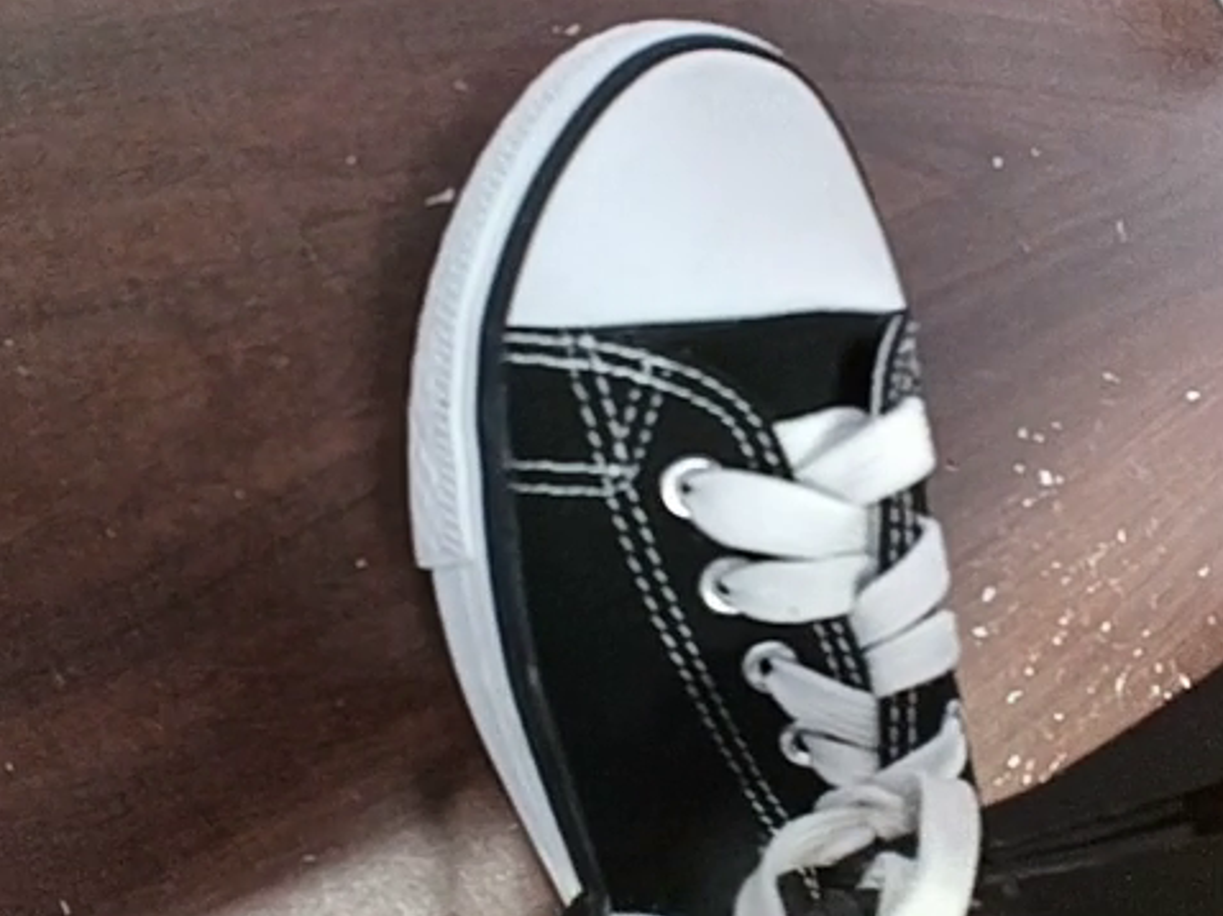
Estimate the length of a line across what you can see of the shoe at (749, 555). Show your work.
True size ~ 7.7 cm
Endpoints: (442, 610), (936, 523)
Apparent size = sqrt((936 - 442)**2 + (610 - 523)**2) = 502 px
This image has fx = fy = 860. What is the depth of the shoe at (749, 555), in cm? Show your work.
Distance from the camera = focal length * true size / apparent size = 860 * 7.7 / 502 = 13.2 cm
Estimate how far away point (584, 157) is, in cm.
11.9
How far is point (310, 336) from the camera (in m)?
0.131
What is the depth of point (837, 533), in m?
0.126
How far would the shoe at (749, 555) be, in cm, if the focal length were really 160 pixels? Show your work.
Distance from the camera = focal length * true size / apparent size = 160 * 7.7 / 502 = 2.5 cm
